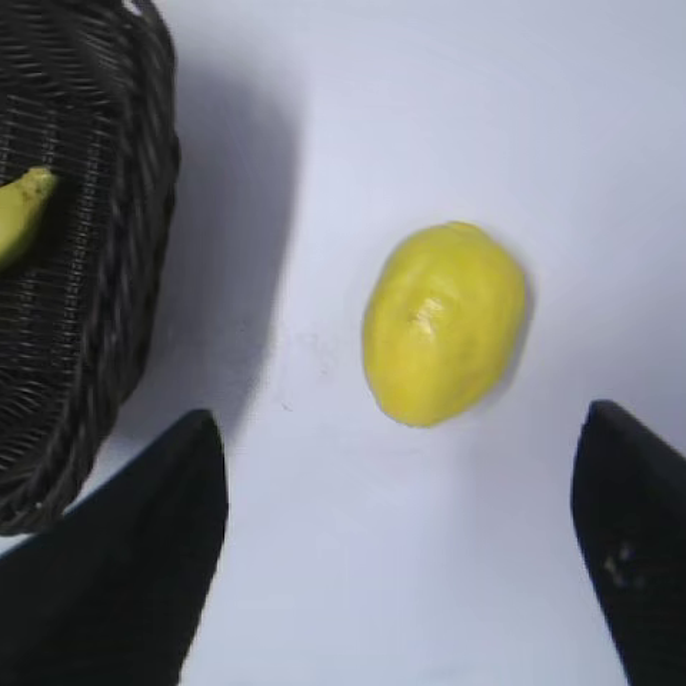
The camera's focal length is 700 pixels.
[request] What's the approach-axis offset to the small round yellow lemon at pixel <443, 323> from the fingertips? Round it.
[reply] 6 in
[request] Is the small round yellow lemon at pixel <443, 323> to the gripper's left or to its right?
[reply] right
